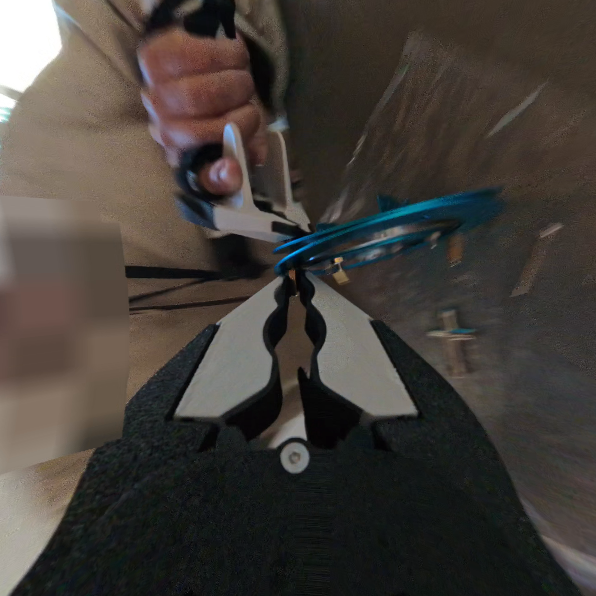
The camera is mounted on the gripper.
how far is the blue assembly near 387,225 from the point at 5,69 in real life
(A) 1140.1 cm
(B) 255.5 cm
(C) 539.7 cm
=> B
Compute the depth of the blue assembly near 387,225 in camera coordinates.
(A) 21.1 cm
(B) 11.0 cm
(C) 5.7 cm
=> B
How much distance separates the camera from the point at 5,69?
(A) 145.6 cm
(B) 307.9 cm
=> A
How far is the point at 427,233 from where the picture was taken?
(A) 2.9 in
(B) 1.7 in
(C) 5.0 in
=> C
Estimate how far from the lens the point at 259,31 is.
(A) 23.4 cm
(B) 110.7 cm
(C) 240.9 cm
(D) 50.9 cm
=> A
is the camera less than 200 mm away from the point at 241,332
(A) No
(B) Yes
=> B
